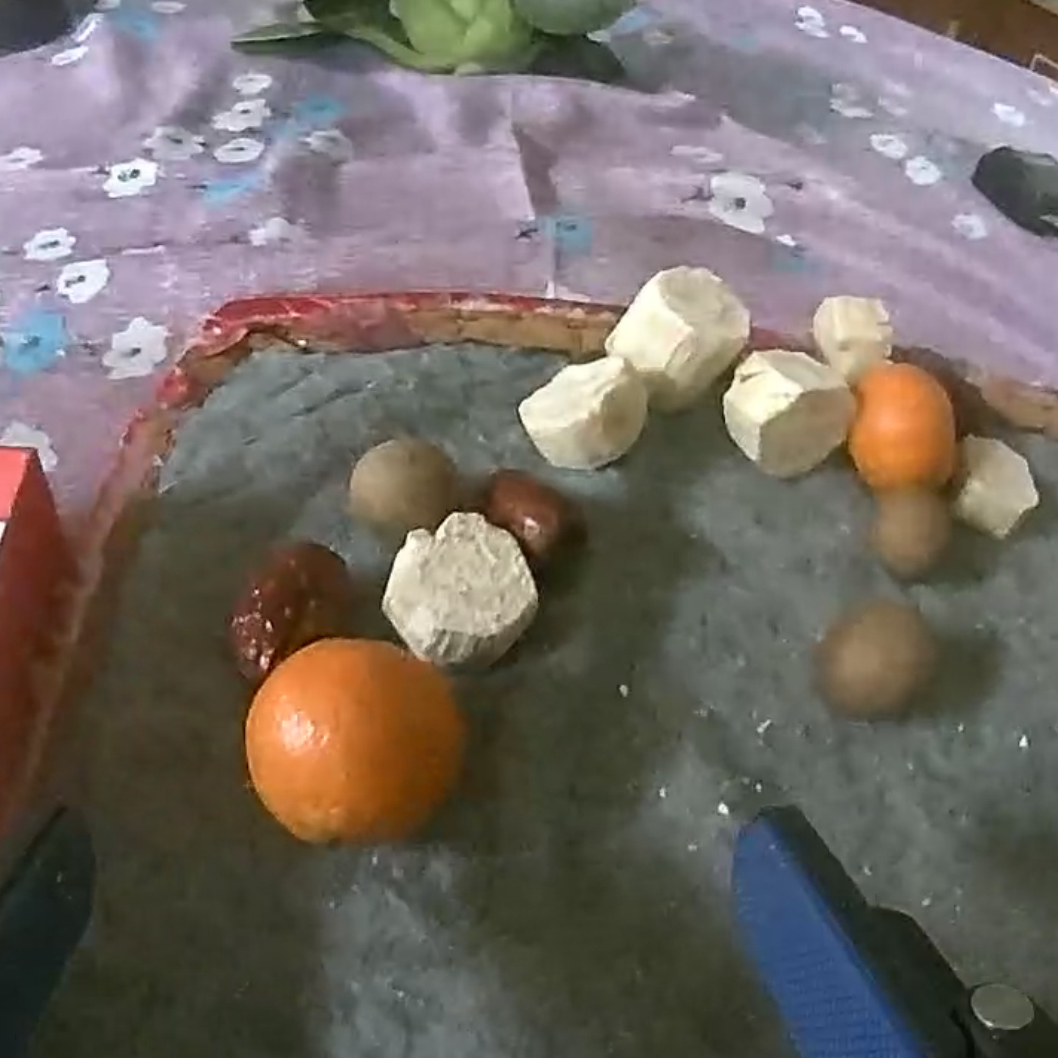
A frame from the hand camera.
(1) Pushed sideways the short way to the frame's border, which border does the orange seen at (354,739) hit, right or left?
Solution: left
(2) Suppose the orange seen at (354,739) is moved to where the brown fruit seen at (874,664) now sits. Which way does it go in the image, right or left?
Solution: right
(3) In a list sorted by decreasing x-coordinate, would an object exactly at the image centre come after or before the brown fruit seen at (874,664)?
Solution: after
